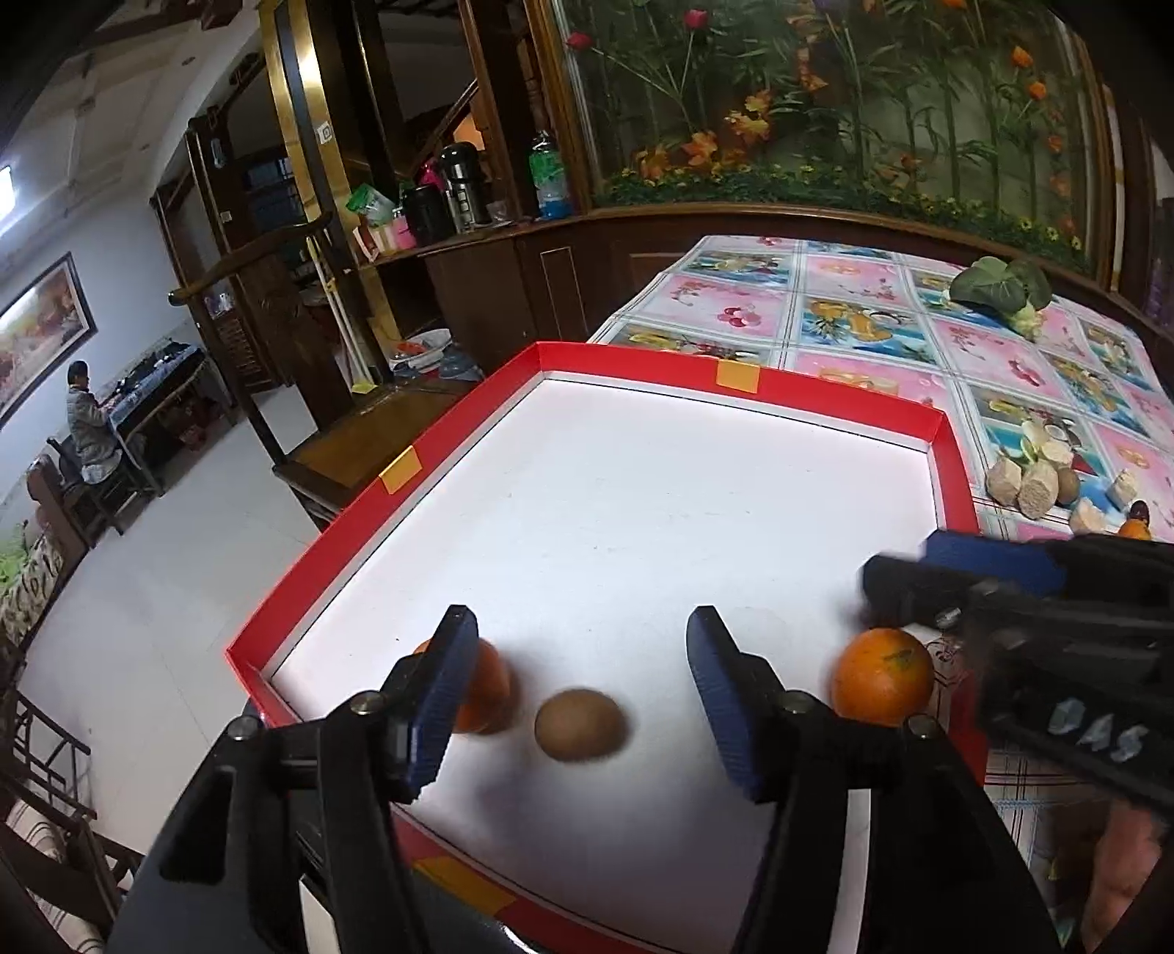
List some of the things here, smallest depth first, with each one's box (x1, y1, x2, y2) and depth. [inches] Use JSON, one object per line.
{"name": "orange fruit", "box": [831, 628, 934, 727], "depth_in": 3.9}
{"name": "brown kiwi fruit", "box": [534, 688, 628, 762], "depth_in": 4.5}
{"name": "orange fruit", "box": [412, 639, 512, 733], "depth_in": 4.9}
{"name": "wooden chair", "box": [169, 211, 474, 528], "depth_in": 35.6}
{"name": "blue green plastic bottle", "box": [528, 131, 573, 219], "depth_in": 45.4}
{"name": "black thermos", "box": [439, 142, 492, 232], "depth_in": 53.9}

